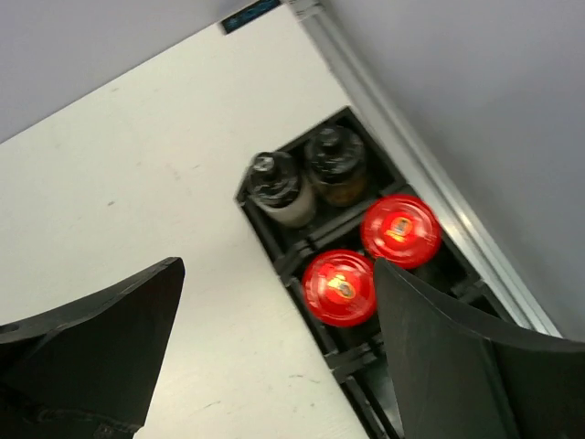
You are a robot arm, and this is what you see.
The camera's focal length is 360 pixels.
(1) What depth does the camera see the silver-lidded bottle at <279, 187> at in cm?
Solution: 36.5 cm
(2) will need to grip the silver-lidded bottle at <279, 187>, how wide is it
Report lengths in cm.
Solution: 5.7 cm
